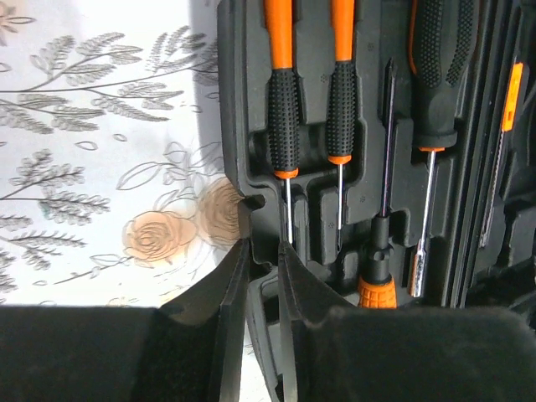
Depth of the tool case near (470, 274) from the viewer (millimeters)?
Maybe 224 mm.
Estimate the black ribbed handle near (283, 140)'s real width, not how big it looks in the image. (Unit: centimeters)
Around 1.3 cm across.
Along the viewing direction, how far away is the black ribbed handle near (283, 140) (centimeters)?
13.9 cm or so.
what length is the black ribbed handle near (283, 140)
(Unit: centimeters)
It comes to about 4.2 cm.
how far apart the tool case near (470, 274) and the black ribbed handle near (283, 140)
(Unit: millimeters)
About 175 mm.
